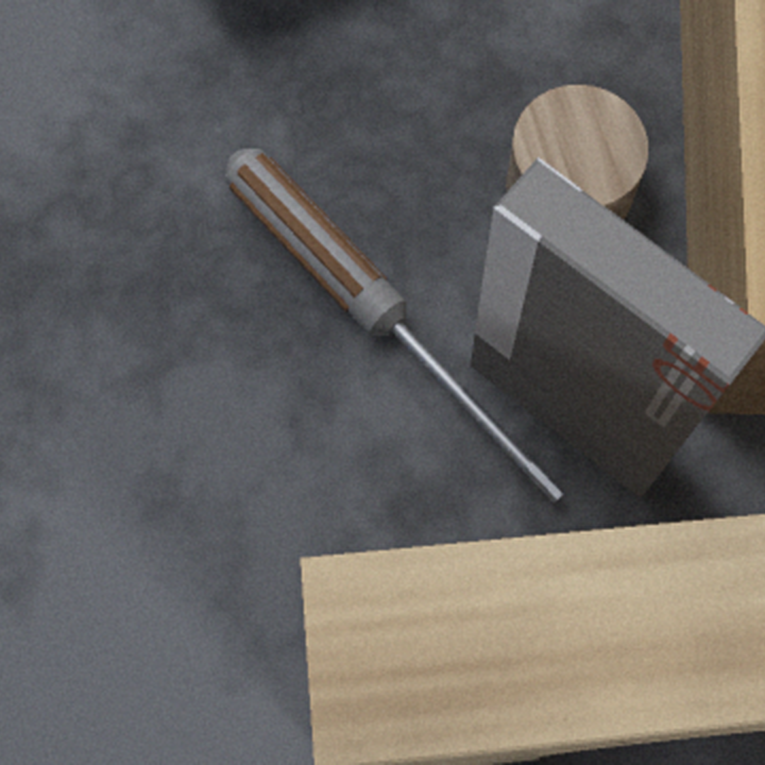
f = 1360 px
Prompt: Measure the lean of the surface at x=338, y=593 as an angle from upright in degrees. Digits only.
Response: 90

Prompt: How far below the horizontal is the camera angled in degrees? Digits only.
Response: 73

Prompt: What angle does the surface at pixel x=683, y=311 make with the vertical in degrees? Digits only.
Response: 90

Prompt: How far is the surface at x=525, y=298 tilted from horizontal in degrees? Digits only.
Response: 90

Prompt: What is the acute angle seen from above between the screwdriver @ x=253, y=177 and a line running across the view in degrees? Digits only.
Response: 48

